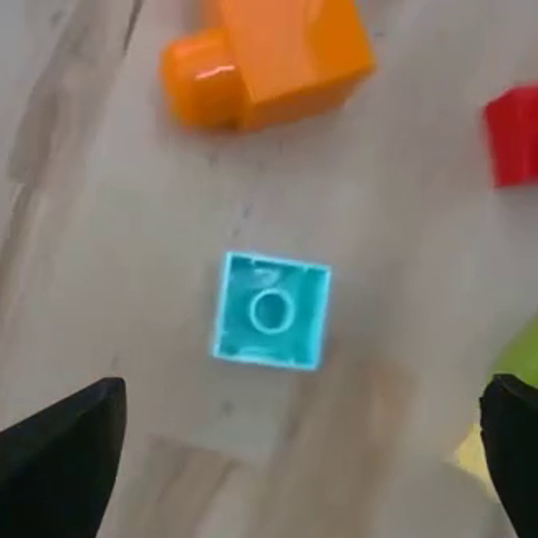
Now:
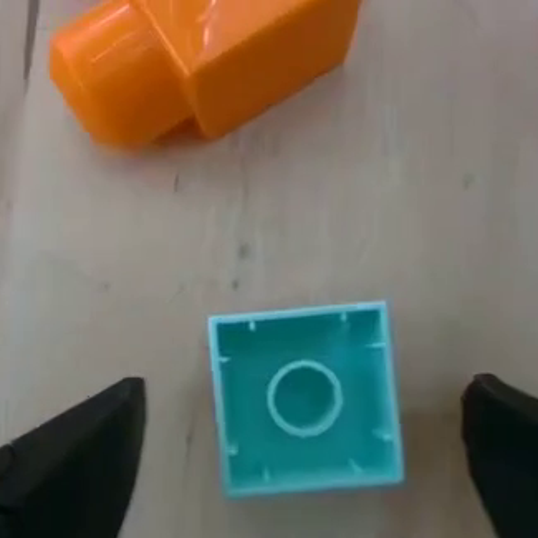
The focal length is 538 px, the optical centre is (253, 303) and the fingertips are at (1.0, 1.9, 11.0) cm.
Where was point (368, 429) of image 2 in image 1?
[302, 338]
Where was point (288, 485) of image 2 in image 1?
[249, 359]
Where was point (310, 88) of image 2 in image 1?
[312, 118]
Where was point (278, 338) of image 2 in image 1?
[264, 273]
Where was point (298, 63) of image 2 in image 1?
[313, 105]
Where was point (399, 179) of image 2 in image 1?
[354, 193]
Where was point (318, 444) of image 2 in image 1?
[271, 340]
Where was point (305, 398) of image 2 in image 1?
[270, 311]
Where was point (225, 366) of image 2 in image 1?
[230, 283]
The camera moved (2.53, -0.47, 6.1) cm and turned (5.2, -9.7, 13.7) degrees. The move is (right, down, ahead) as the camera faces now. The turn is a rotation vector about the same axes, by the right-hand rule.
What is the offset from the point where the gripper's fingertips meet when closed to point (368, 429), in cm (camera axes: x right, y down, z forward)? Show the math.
Match in image 1: (302, 338)
Lens distortion: small
Corrected for the turn = (302, 338) rotated by (-5.2, 9.7, -13.7) degrees = (410, 365)
Parallax in y = 365 - 429 = -64 px
Pixels from centre = 365 - 303 = 62 px
Depth = (focal length · move down - pixels from centre · move ahead) / parallax = (538 · (-0.47) - 62 · 6.1) / (-64) = (-252.86 - 378.2) / (-64) = -631.06 / (-64) = 9.9 cm
Right of the camera = (x - centre x) · depth / focal length = (368 - 253) · 9.9 / 538 = 2.1 cm
Down from the camera = (y - centre y) · depth / focal length = (429 - 303) · 9.9 / 538 = 2.3 cm
From the fingertips = (right, down, depth) - fingertips = (2.1, 2.3, 9.9) - (1.0, 1.9, 11.0) = (1.1, 0.4, -1.1) cm
Would the fingertips close on that exact spot? yes
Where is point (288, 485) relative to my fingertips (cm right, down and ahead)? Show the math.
Match in image 1: (249, 359)
Lens distortion: small
Corrected for the turn = (249, 359) rotated by (-5.2, 9.7, -13.7) degrees = (360, 398)
Parallax in y = 398 - 485 = -87 px
Pixels from centre = 398 - 303 = 95 px
Depth = (focal length · move down - pixels from centre · move ahead) / parallax = (538 · (-0.47) - 95 · 6.1) / (-87) = (-252.86 - 579.5) / (-87) = -832.36 / (-87) = 9.6 cm
Right of the camera = (x - centre x) · depth / focal length = (288 - 253) · 9.6 / 538 = 0.6 cm
Down from the camera = (y - centre y) · depth / focal length = (485 - 303) · 9.6 / 538 = 3.2 cm
From the fingertips = (right, down, depth) - fingertips = (0.6, 3.2, 9.6) - (1.0, 1.9, 11.0) = (-0.4, 1.3, -1.4) cm
Would the fingertips close on that exact spot? yes
